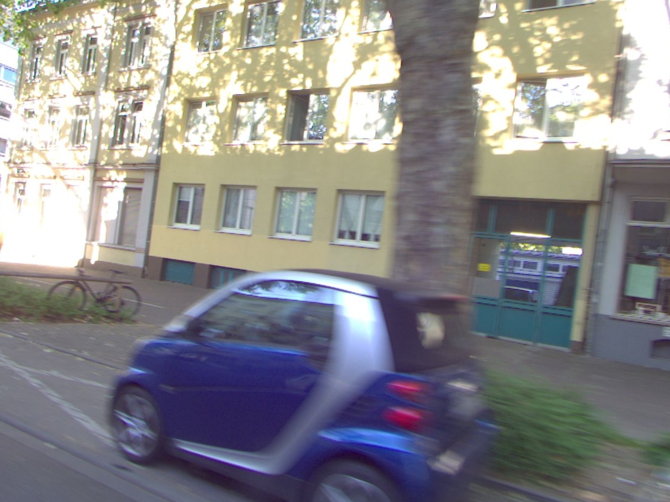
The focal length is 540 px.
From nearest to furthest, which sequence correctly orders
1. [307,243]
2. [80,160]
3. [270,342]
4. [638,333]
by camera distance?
1. [270,342]
2. [638,333]
3. [307,243]
4. [80,160]

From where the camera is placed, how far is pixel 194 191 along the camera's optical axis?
21.7 m

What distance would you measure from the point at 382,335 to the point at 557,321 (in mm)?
13458

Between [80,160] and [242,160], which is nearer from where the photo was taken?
[242,160]

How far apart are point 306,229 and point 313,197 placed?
1116 mm

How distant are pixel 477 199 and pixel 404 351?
3.10 metres

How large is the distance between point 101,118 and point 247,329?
2420cm

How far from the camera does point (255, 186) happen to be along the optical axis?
65.1ft

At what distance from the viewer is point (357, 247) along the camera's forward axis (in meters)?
17.6

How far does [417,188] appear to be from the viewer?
537cm

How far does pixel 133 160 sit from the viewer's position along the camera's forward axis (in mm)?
23416

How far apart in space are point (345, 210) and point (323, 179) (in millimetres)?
1290

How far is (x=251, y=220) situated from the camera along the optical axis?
20230mm

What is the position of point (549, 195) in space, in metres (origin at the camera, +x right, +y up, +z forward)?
(5.83, 1.45, 15.01)

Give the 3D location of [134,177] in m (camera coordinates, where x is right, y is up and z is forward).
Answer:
(-8.84, 3.16, 23.29)

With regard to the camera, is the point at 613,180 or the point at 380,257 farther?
the point at 380,257

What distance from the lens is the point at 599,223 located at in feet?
47.7

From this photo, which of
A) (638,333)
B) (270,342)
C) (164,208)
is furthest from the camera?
(164,208)

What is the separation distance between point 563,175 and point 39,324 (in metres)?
13.1

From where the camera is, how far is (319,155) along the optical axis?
736 inches

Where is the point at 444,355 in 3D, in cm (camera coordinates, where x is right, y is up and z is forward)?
(63, -58, 312)

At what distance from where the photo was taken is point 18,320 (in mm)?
8701

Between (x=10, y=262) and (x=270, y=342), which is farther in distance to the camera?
(x=10, y=262)
